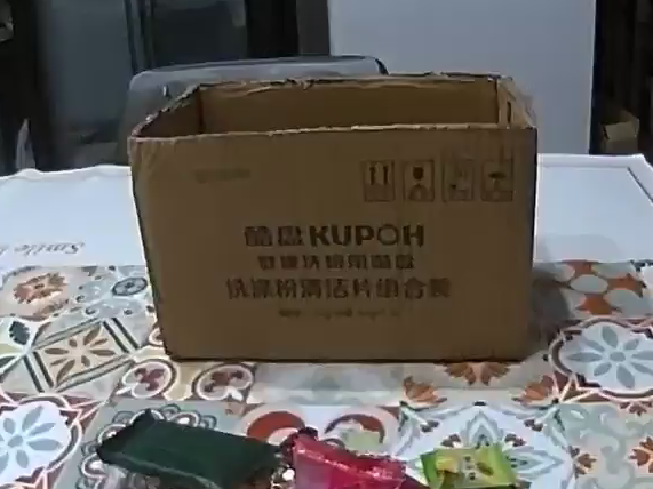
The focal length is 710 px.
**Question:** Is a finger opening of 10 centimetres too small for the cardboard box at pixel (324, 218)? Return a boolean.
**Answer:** True

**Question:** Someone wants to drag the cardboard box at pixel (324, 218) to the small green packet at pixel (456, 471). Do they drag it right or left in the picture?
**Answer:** Right.

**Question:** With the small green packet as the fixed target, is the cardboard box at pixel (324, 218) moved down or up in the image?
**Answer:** Down.

